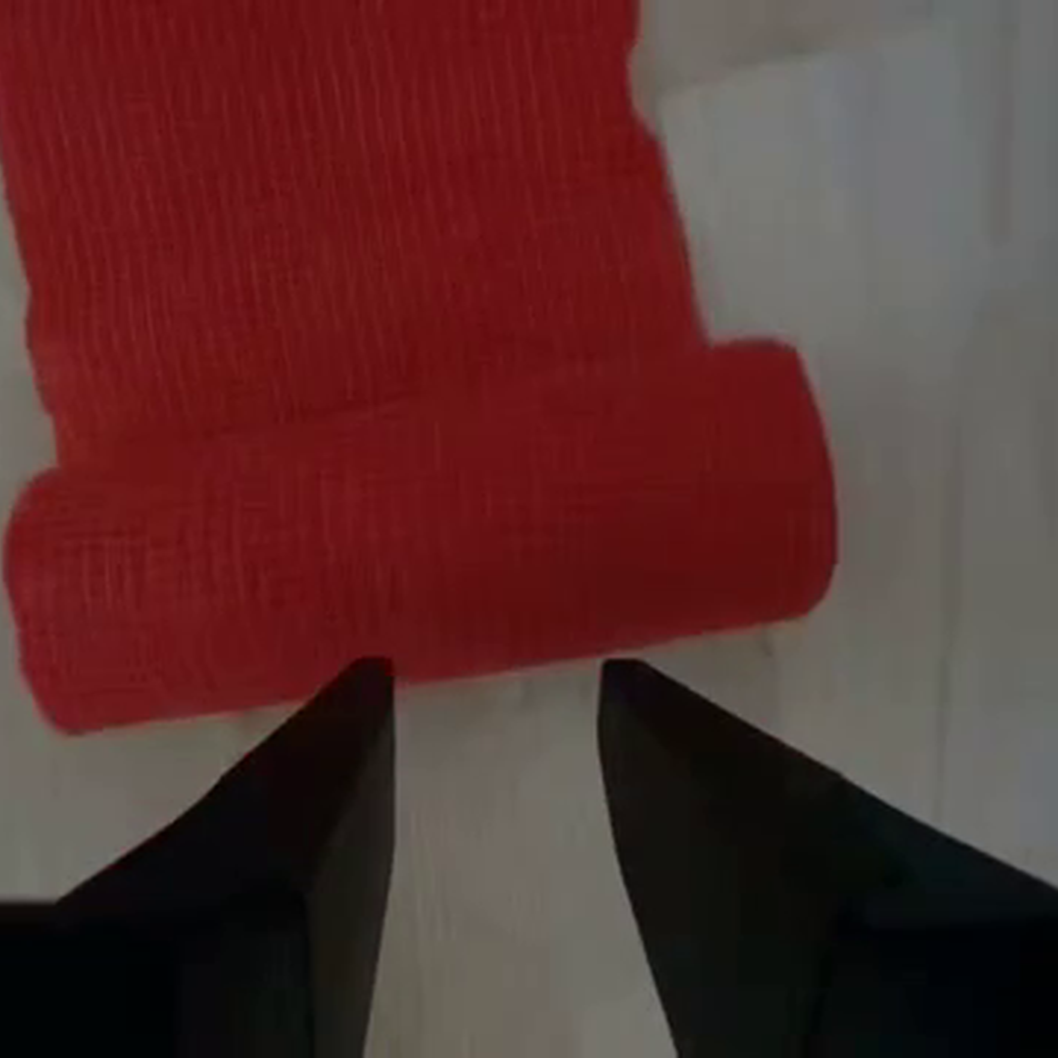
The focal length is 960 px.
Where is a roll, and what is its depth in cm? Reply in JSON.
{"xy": [424, 545], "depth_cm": 12.1}
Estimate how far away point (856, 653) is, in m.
0.139
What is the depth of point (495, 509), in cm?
12.1
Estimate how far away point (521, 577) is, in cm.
12.1
